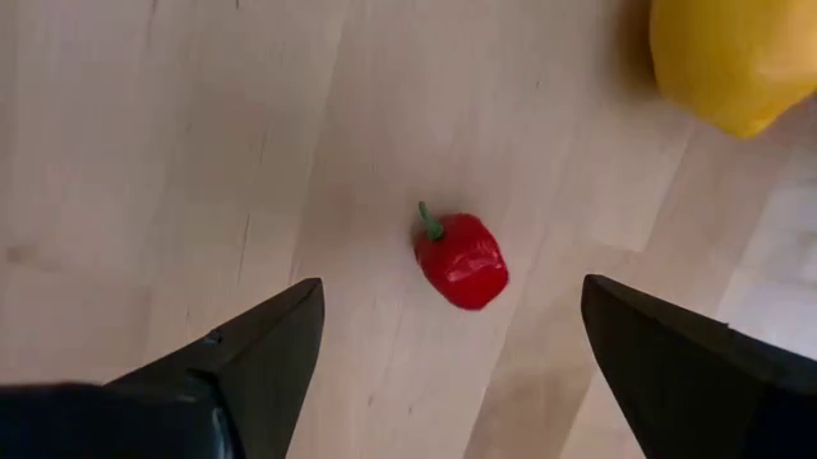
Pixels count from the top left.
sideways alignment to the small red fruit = 0.8 cm right
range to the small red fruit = 14.6 cm
